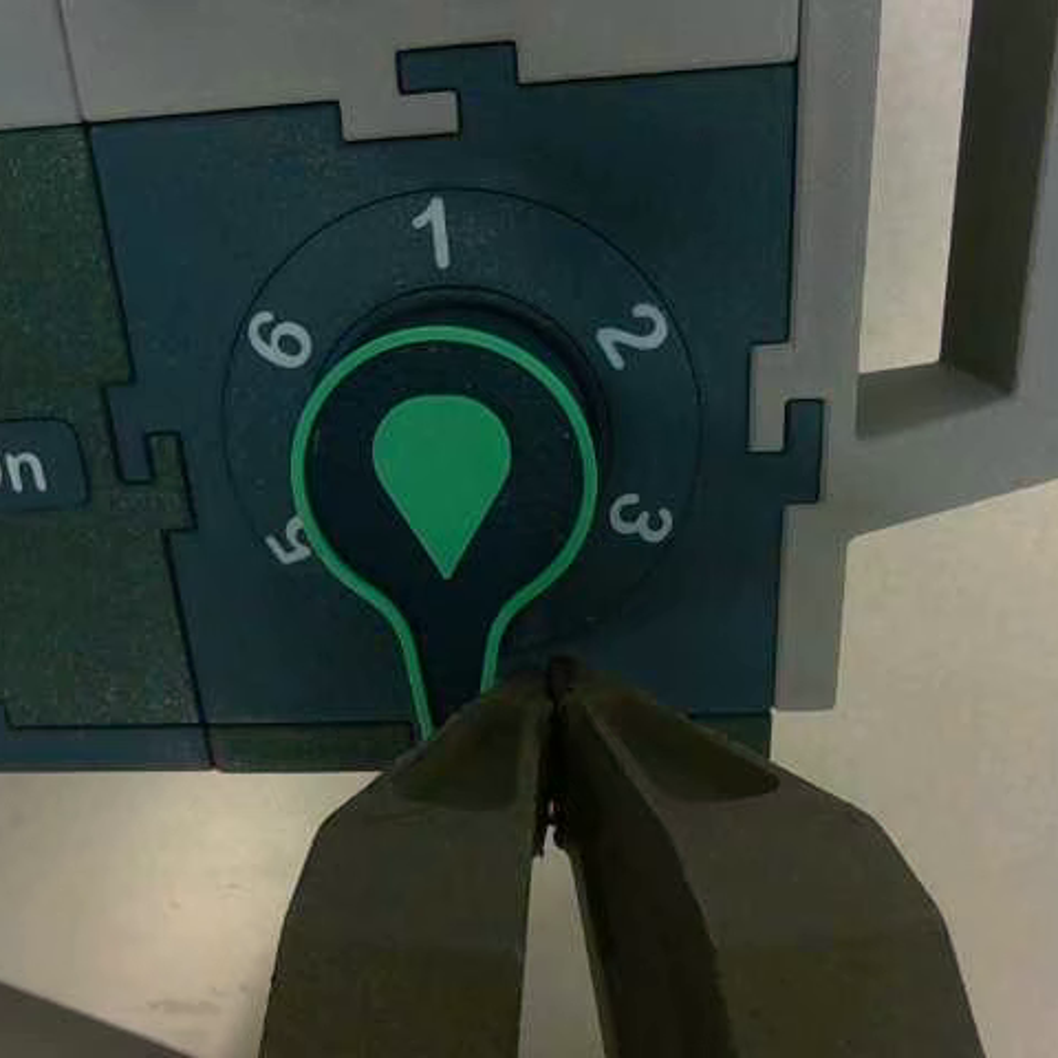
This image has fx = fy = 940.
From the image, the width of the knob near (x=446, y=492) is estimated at 4 centimetres.
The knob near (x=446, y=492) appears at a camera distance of 13 centimetres.
